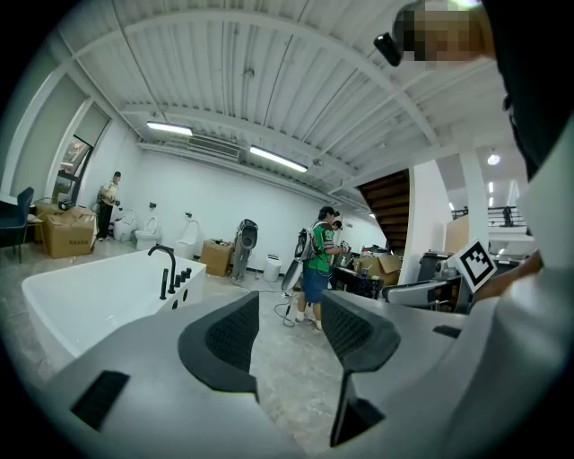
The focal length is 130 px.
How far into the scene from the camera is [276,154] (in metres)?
2.40

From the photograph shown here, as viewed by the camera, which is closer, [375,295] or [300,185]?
[375,295]

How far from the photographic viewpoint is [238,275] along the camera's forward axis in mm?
2659

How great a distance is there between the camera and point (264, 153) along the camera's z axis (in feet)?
7.87

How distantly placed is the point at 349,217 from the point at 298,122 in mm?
3796

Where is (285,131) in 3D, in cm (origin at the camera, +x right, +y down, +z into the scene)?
(-8.2, -172.7, 216.4)

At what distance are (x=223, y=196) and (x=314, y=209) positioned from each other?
9.081 feet

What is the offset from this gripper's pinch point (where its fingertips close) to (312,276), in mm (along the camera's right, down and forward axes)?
(262, 557, 1454)

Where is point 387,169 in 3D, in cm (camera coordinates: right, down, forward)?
(177.1, -102.4, 203.8)

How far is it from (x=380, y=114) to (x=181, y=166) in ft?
15.16

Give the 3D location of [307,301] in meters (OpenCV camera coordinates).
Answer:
(0.211, 0.940, 1.545)

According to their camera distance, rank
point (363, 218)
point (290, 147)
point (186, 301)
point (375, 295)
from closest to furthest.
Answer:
point (186, 301), point (375, 295), point (290, 147), point (363, 218)

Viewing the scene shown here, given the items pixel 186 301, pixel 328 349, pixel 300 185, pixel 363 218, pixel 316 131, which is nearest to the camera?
pixel 186 301

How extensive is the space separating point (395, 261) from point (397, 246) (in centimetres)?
212.9

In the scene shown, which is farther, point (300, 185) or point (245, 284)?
point (300, 185)

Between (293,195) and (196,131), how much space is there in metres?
3.10

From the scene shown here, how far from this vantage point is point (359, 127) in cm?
163.3

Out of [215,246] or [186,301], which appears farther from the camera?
[215,246]

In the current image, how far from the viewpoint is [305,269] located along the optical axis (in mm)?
1661

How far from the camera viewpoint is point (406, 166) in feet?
5.73

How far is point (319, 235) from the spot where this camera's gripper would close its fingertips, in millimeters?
1503

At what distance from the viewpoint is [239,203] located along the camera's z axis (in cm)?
359.7

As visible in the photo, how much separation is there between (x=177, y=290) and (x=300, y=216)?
3.71 metres

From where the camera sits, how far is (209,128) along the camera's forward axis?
229.9 cm

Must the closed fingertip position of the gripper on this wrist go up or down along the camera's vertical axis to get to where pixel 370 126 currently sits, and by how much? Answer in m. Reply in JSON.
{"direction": "up", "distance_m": 1.502}

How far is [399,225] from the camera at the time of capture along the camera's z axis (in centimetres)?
300.5

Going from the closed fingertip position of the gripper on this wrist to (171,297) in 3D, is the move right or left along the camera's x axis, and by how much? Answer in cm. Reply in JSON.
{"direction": "left", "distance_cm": 75.2}
